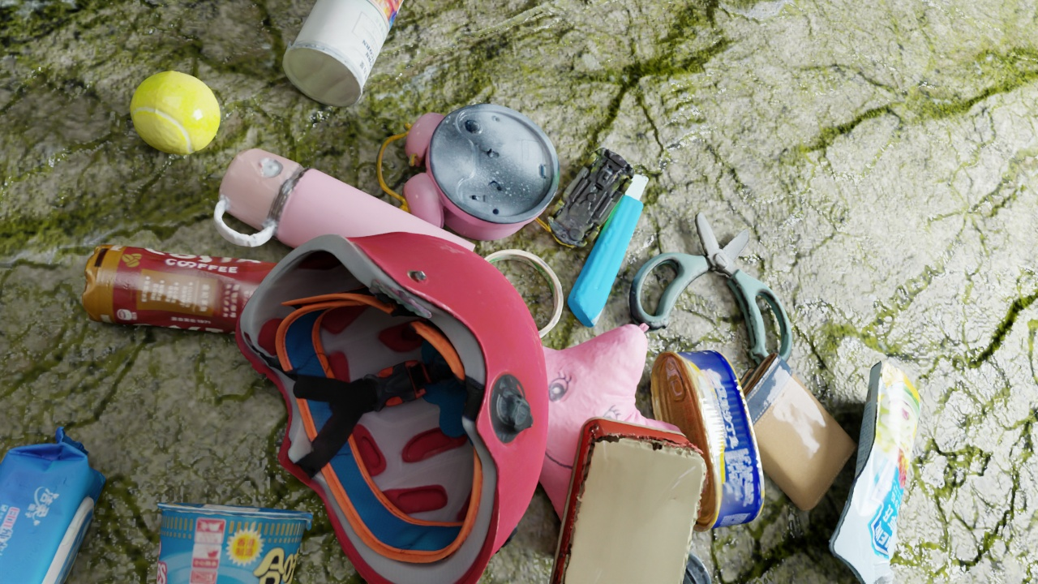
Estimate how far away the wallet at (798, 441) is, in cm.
66.5
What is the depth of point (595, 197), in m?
0.68
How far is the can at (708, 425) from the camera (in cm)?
62.0
